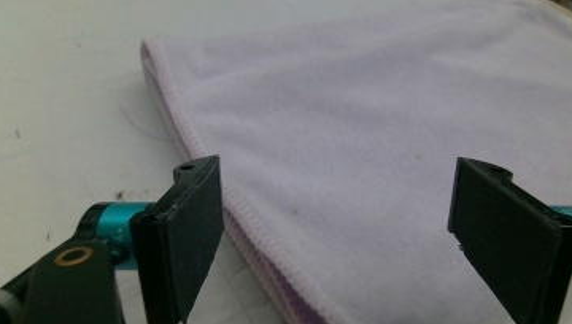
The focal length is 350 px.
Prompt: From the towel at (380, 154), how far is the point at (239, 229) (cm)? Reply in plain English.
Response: The vector from the towel at (380, 154) to the point at (239, 229) has a length of 9.6cm.

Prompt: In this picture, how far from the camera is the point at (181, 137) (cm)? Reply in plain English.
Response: The distance from the camera to the point at (181, 137) is 15.7cm.

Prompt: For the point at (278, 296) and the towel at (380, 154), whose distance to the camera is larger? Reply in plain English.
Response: Of the point at (278, 296) and the towel at (380, 154), the camera is farther from the towel at (380, 154).

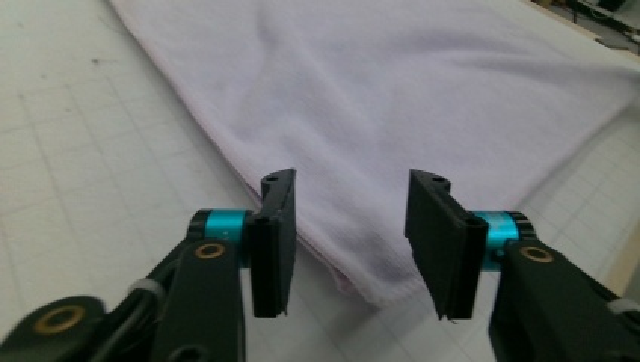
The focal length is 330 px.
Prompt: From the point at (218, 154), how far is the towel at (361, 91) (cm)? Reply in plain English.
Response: The vector from the point at (218, 154) to the towel at (361, 91) has a length of 11.1cm.

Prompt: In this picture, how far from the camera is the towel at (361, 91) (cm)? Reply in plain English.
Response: The distance from the camera to the towel at (361, 91) is 22.7cm.

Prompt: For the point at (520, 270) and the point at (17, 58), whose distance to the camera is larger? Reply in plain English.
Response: Of the point at (520, 270) and the point at (17, 58), the camera is farther from the point at (17, 58).

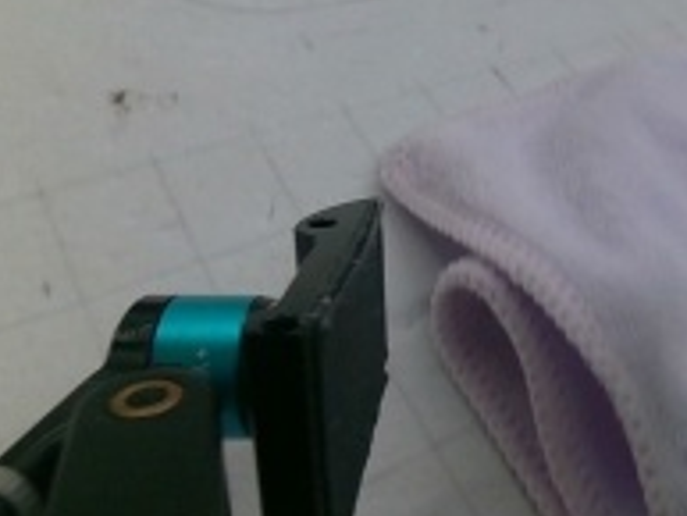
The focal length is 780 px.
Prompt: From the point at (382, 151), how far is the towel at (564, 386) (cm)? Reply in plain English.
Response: The vector from the point at (382, 151) to the towel at (564, 386) has a length of 7.2cm.

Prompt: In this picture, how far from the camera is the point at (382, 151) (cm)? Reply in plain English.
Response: The distance from the camera to the point at (382, 151) is 16.0cm.

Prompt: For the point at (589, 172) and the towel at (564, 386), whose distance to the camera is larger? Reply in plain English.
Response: Of the point at (589, 172) and the towel at (564, 386), the camera is farther from the point at (589, 172).

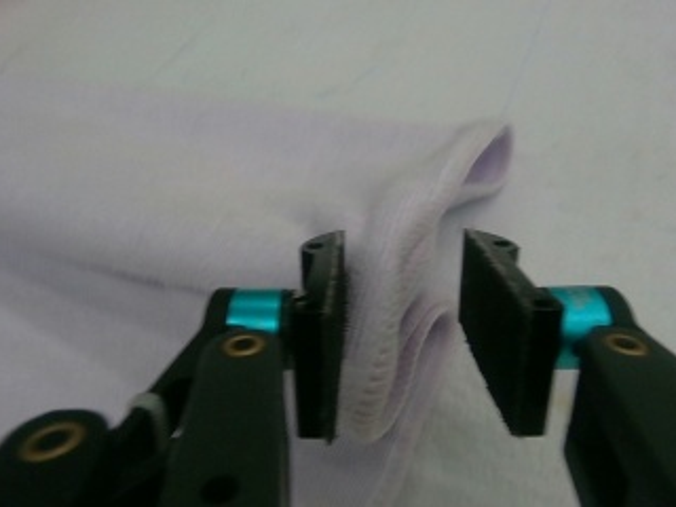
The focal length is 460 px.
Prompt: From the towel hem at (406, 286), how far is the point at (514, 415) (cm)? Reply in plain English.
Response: The vector from the towel hem at (406, 286) to the point at (514, 415) has a length of 4.5cm.

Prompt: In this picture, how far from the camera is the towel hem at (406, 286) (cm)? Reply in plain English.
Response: The distance from the camera to the towel hem at (406, 286) is 11.4cm.

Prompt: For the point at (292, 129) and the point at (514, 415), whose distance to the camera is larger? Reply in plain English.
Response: Of the point at (292, 129) and the point at (514, 415), the camera is farther from the point at (292, 129).

